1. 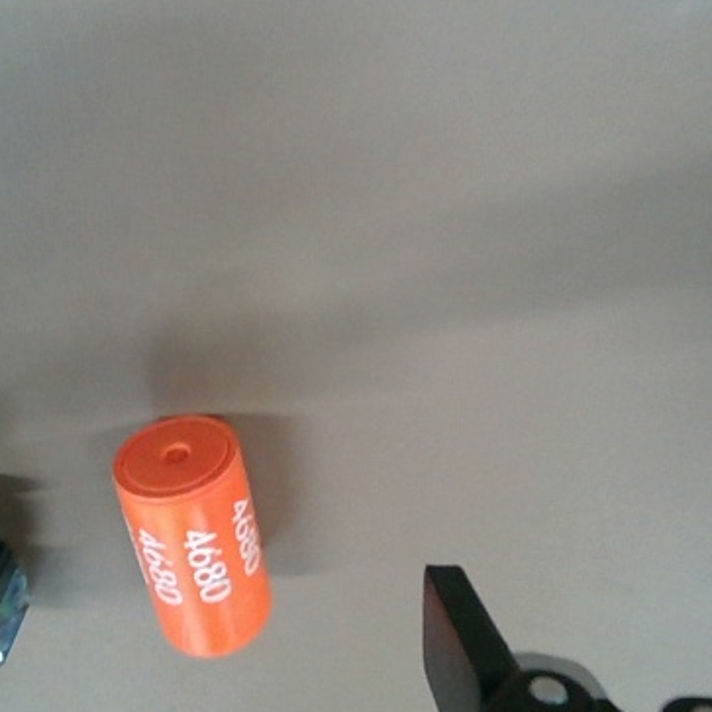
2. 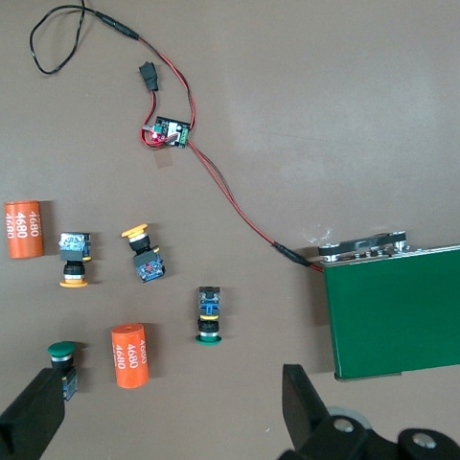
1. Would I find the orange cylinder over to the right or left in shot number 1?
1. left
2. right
1.
